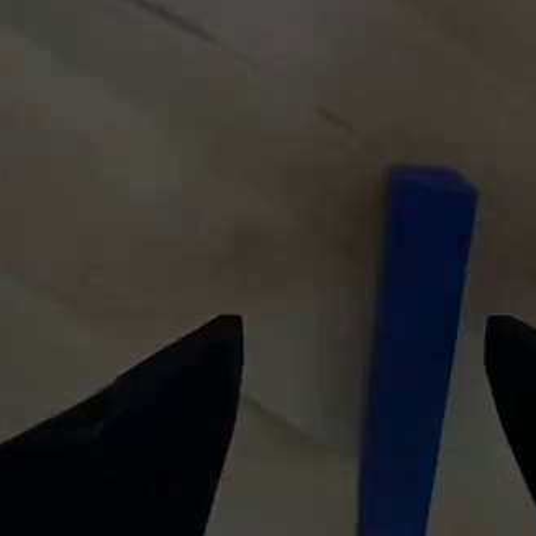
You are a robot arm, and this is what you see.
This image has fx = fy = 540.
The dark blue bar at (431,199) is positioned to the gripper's right.
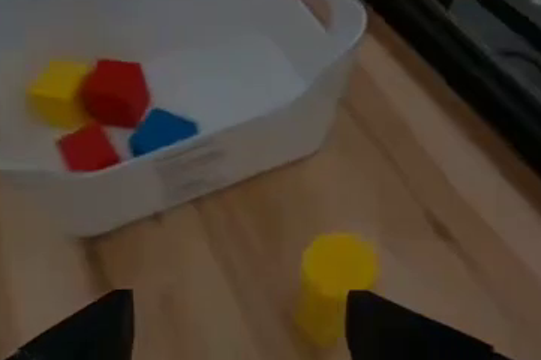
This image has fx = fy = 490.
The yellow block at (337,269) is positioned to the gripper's right.
